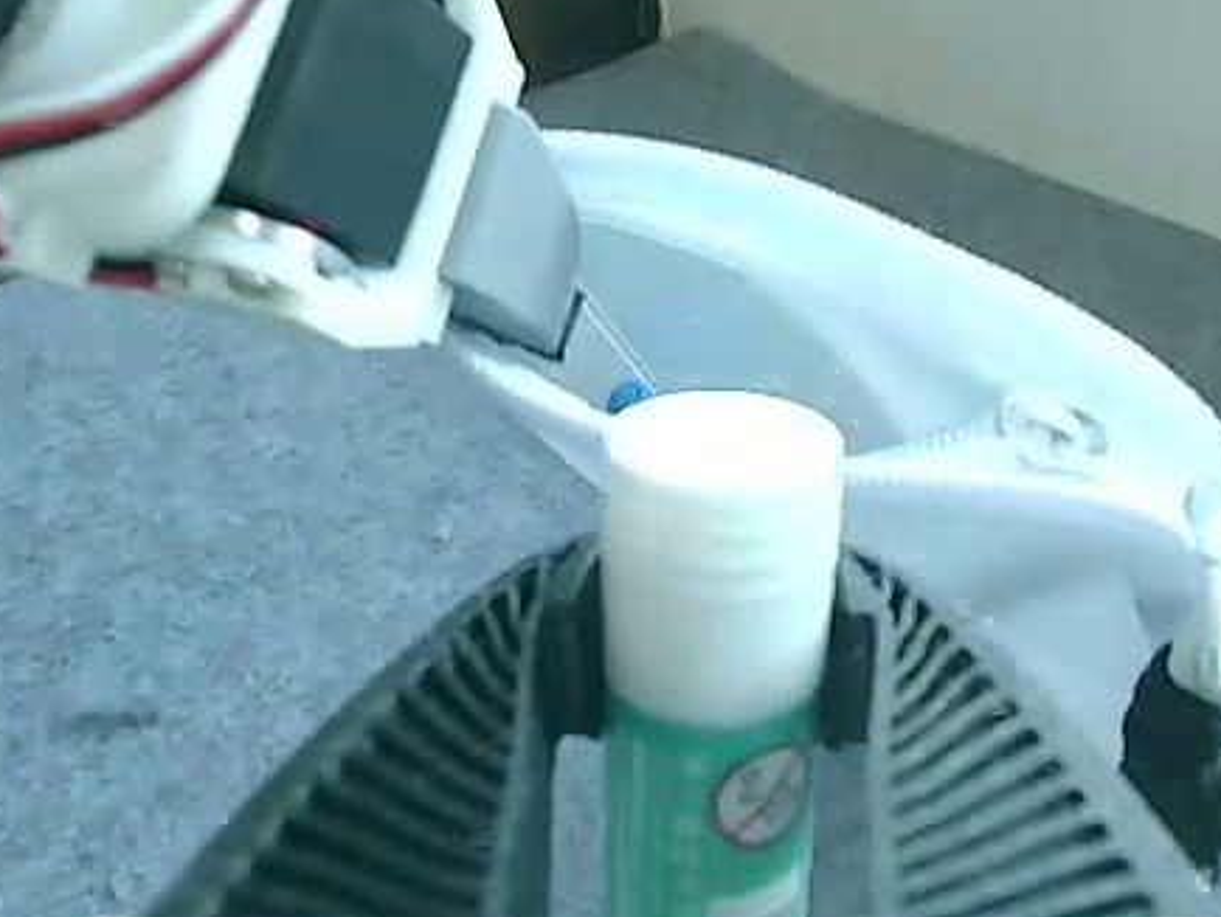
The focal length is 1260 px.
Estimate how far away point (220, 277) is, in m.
0.134
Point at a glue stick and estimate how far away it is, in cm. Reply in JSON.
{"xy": [724, 476], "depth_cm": 10.4}
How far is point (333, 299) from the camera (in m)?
0.138
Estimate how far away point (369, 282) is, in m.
0.146
